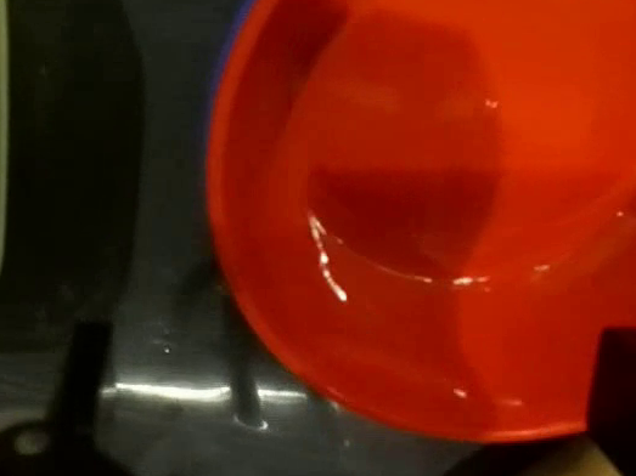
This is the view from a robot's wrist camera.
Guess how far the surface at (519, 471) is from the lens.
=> 11.3 inches.
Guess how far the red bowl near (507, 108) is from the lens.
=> 9.0 inches.
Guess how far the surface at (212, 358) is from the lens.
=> 10.2 inches.
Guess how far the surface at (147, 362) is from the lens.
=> 10.1 inches.
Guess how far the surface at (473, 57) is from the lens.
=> 8.7 inches.
